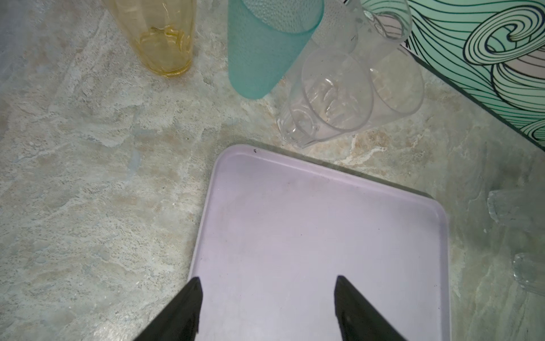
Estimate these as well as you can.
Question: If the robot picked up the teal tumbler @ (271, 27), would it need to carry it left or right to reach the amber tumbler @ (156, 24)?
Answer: Left.

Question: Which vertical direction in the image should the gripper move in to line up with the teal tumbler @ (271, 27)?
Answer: Up.

